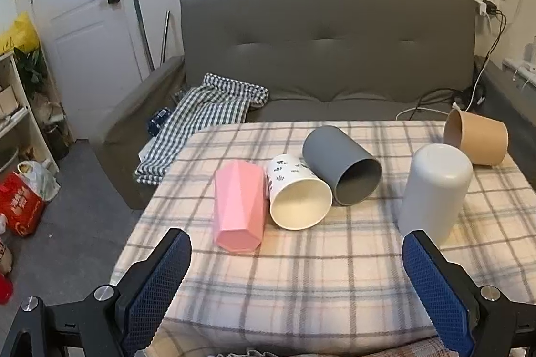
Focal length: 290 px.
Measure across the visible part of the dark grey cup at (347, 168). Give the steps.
True span: about 11.5 cm
Edge pixels: (316, 128), (368, 196)
Span in the image = sqrt((368 - 316)^2 + (196 - 128)^2) = 86 px
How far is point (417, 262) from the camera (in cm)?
9.7
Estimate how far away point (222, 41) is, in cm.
105.3
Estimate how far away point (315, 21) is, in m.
0.975
